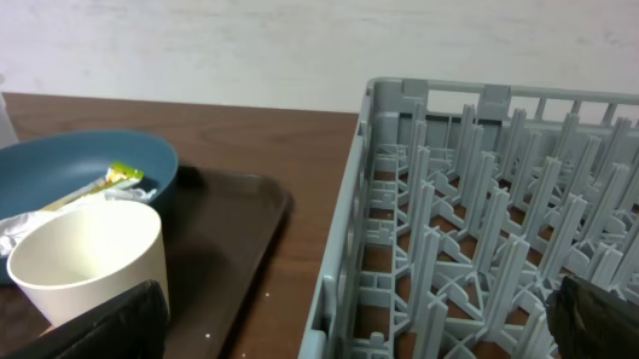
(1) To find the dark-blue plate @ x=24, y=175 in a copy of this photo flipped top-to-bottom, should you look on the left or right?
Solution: Left
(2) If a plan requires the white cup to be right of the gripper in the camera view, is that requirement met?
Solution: No
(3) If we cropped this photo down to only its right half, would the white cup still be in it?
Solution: No
